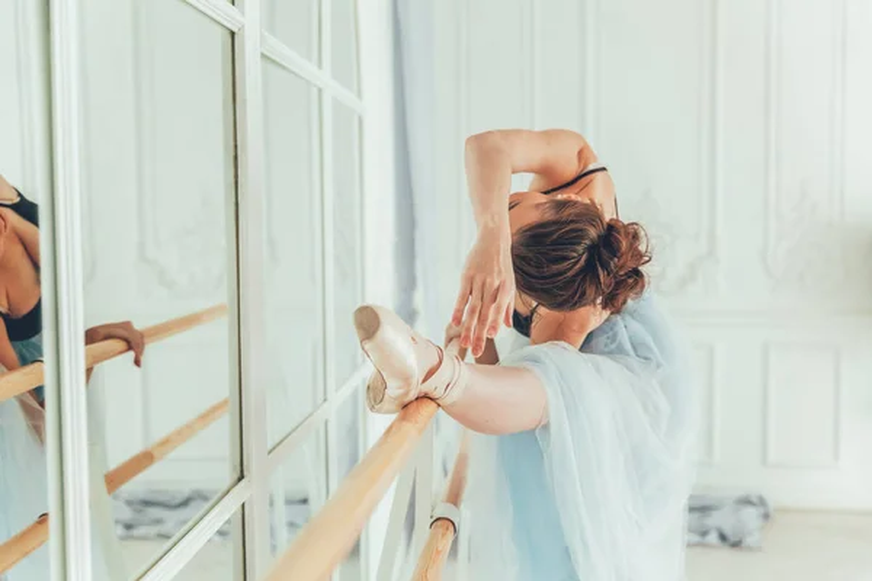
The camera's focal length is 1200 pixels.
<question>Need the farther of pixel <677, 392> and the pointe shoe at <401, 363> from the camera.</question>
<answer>pixel <677, 392></answer>
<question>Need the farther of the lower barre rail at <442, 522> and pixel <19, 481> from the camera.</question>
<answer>lower barre rail at <442, 522></answer>
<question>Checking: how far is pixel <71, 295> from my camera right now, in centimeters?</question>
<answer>142.8</answer>
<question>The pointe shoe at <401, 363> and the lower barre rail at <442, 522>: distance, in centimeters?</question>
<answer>58.0</answer>
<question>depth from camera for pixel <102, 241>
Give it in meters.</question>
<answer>1.491</answer>
